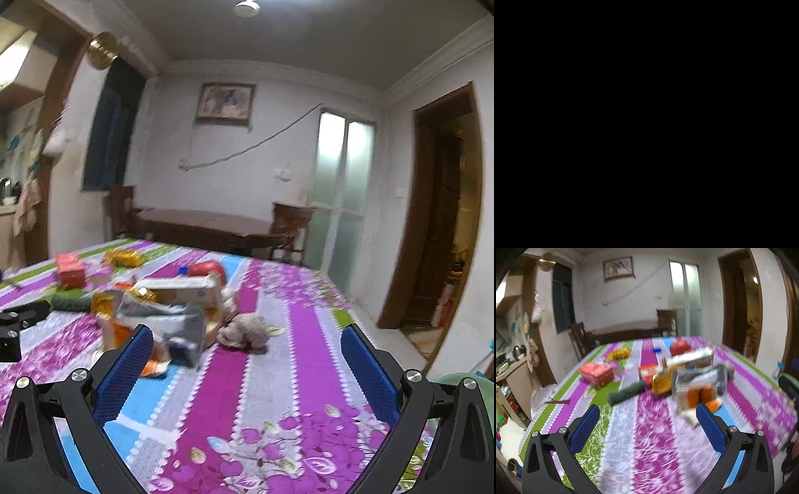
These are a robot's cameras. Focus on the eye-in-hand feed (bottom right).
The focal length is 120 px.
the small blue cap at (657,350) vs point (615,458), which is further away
The small blue cap at (657,350).
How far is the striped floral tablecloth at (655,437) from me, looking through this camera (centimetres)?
15.4 centimetres.
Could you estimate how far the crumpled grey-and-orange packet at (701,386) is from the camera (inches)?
7.6 inches.
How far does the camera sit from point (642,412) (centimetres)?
20.1 centimetres.
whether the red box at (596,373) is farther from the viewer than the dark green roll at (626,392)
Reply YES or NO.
YES.
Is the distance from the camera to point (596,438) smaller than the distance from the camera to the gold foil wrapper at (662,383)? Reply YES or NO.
YES.
